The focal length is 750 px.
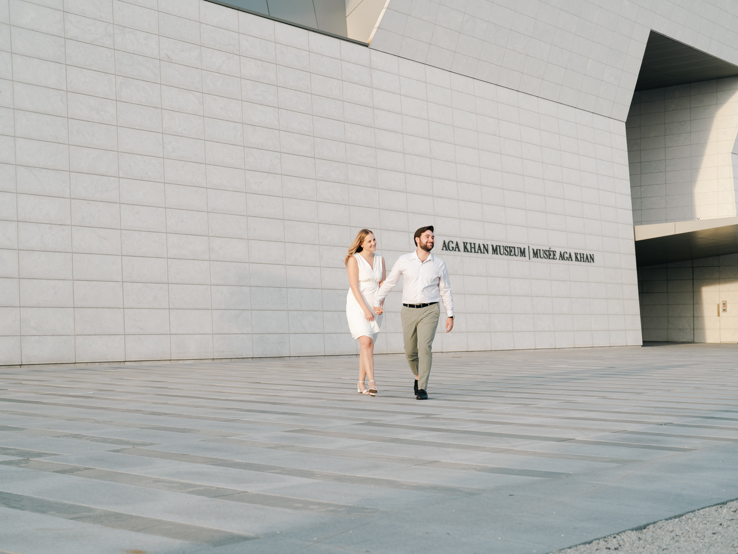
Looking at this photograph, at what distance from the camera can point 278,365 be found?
1505 cm

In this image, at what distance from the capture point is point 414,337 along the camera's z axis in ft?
27.5

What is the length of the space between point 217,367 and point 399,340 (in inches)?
274

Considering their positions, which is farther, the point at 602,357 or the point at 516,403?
the point at 602,357

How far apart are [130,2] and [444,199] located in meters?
9.82

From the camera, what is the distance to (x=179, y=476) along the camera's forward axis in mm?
3794

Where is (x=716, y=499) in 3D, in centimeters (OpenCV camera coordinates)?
(153, 98, 331)

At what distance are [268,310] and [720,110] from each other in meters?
22.9

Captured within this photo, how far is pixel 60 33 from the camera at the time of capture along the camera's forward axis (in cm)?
1454

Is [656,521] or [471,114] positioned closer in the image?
[656,521]

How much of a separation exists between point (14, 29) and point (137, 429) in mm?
11349

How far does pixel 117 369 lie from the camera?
43.4ft

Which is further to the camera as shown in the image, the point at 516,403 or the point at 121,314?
the point at 121,314

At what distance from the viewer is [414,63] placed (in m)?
21.0

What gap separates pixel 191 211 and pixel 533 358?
8.62 meters

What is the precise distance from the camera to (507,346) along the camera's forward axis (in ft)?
74.2

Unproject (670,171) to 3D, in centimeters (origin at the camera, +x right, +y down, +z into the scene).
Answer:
(1274, -445, 3186)

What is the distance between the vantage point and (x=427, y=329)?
8.23m

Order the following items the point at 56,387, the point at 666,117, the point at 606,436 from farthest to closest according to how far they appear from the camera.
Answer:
the point at 666,117
the point at 56,387
the point at 606,436

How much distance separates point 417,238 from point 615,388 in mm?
3213

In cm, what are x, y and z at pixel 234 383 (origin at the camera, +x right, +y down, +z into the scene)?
(-180, 143, 1010)

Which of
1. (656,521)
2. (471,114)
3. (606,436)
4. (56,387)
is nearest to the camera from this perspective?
(656,521)

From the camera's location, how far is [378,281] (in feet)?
28.4
